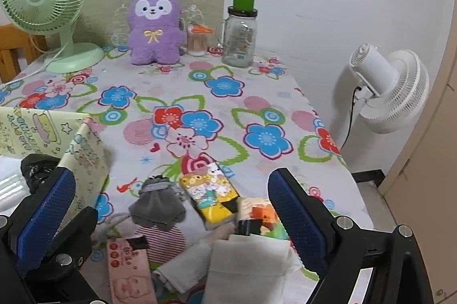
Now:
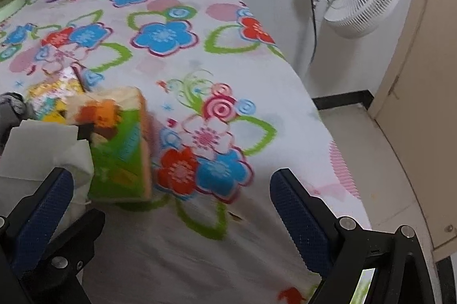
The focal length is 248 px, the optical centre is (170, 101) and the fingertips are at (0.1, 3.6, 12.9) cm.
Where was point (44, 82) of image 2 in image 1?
[192, 172]
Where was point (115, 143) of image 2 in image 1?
[275, 233]
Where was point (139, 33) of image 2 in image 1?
[247, 132]
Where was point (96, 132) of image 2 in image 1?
[263, 226]
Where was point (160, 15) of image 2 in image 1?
[258, 116]
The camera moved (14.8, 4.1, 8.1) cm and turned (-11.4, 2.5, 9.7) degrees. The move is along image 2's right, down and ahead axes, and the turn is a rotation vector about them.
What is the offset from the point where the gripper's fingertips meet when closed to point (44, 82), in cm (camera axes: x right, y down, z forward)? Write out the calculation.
In image 1: (192, 172)
Lens distortion: too large to triangulate
Depth by eye ≈ 21.7 cm
Right of the camera ≈ -12.2 cm
Down from the camera ≈ -1.8 cm
From the fingertips = (right, down, depth) − fingertips = (-12.2, -1.8, 21.7) − (0.1, 3.6, 12.9) = (-12.3, -5.4, 8.8) cm
Between the fingers? no
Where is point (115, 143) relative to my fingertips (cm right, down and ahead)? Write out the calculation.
In image 1: (275, 233)
Lens distortion: too large to triangulate
Depth by eye ≈ 14.5 cm
Right of the camera = (x − centre x) × depth / focal length = (115 − 170) × 14.5 / 248 = -3.2 cm
Down from the camera = (y − centre y) × depth / focal length = (143 − 101) × 14.5 / 248 = 2.5 cm
From the fingertips = (right, down, depth) − fingertips = (-3.2, 2.5, 14.5) − (0.1, 3.6, 12.9) = (-3.3, -1.1, 1.6) cm
Between the fingers? no
